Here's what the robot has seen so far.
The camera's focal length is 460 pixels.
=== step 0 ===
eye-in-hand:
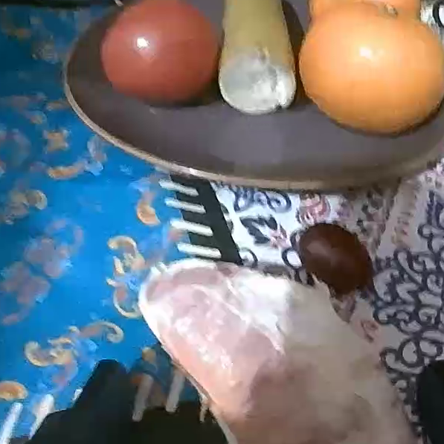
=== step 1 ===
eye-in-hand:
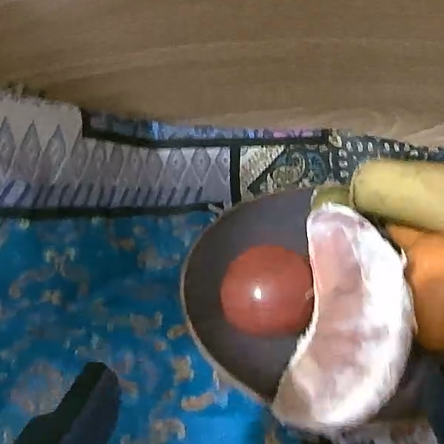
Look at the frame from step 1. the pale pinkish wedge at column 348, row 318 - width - 0.047 m.
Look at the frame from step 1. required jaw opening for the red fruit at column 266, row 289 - 0.045 m.
